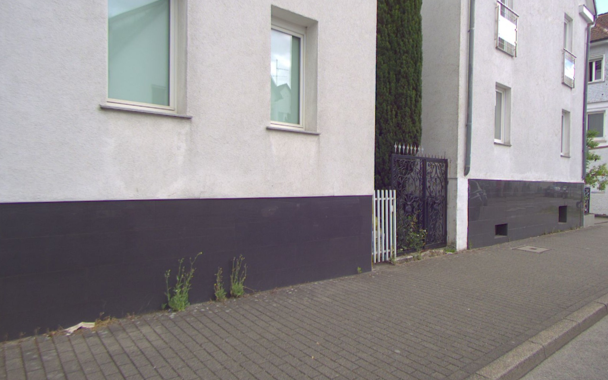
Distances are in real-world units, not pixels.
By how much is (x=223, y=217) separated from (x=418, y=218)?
431 cm

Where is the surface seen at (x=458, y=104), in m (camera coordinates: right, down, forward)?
(3.19, -1.70, 7.98)

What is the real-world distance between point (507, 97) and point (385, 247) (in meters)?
5.58

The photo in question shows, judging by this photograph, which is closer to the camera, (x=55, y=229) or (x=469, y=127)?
(x=55, y=229)

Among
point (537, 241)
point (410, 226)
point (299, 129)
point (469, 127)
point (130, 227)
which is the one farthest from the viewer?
point (537, 241)

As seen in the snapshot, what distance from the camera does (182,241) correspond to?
4232 mm

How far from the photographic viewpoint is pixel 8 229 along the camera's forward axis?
10.9 ft

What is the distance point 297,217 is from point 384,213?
2.02 metres

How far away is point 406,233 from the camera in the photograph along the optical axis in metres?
7.55

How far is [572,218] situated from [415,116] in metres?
8.71

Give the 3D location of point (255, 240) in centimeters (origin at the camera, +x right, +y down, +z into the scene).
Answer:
(-58, 59, 480)

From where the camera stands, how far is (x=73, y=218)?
3.61 meters

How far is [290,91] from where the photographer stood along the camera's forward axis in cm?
547

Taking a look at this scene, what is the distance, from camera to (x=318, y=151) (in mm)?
5432

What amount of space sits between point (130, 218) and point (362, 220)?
330cm

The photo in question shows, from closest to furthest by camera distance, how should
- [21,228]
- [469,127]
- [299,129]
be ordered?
[21,228]
[299,129]
[469,127]

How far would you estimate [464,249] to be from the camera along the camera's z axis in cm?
803

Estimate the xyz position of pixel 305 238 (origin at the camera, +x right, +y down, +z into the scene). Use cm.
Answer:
(3, 62, 527)

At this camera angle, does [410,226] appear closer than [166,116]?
No

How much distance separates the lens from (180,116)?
4.23 metres

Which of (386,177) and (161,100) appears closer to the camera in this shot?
(161,100)

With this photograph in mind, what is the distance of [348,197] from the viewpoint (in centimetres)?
578

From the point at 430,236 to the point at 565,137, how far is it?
7.91 m
